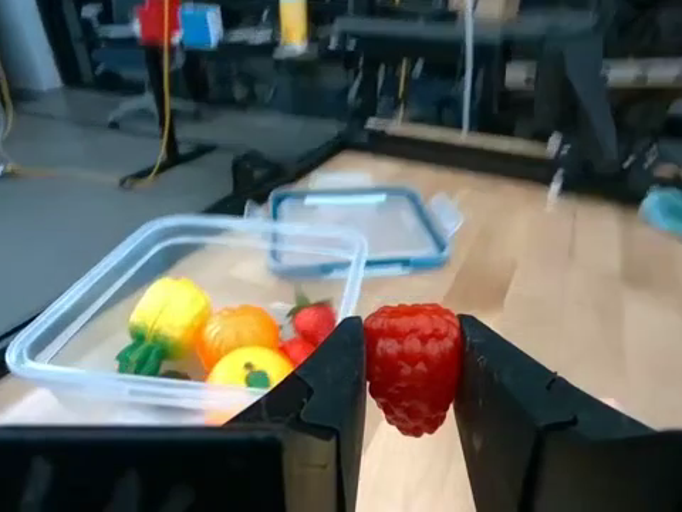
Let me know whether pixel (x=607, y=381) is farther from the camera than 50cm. no
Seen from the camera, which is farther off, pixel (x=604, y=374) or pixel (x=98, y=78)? pixel (x=98, y=78)
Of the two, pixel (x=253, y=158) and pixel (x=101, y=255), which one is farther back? pixel (x=101, y=255)
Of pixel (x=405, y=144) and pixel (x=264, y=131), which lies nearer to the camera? pixel (x=405, y=144)
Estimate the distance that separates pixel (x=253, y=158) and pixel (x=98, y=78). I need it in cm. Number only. 429.9
